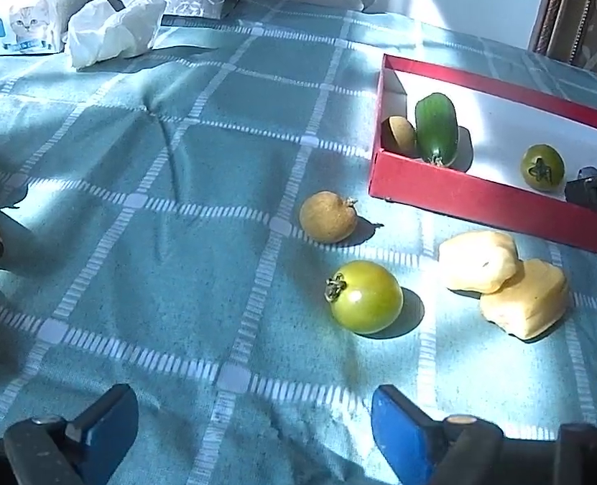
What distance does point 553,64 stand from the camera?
2.128 ft

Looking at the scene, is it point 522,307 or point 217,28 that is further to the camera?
point 217,28

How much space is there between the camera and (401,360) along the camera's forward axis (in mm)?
246

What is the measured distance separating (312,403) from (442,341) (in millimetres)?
78

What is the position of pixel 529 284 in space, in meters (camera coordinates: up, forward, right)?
(-0.021, 0.263, 0.122)

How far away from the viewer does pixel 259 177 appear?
334 millimetres

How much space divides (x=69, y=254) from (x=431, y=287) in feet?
0.65

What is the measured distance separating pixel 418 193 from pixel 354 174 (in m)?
0.05

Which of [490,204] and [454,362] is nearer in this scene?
[454,362]

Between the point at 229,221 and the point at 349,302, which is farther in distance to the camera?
the point at 229,221

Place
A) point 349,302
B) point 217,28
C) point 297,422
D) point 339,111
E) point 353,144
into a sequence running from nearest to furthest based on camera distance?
point 297,422 < point 349,302 < point 353,144 < point 339,111 < point 217,28

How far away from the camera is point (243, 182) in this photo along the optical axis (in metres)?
0.33

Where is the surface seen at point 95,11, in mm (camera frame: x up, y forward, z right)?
(201, 407, -171)

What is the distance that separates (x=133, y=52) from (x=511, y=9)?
61.8 centimetres

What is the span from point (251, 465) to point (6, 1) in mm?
469

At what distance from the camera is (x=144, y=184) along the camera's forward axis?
32.2cm

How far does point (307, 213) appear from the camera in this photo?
295 millimetres

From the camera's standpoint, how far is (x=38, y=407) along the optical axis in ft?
0.65

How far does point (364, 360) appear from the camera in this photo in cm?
24.4

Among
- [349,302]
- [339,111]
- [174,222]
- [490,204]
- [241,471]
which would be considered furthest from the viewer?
[339,111]

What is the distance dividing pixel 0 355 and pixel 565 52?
806 millimetres

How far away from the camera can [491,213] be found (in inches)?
12.91

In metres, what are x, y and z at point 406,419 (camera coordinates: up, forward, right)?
(-0.039, 0.114, 0.025)
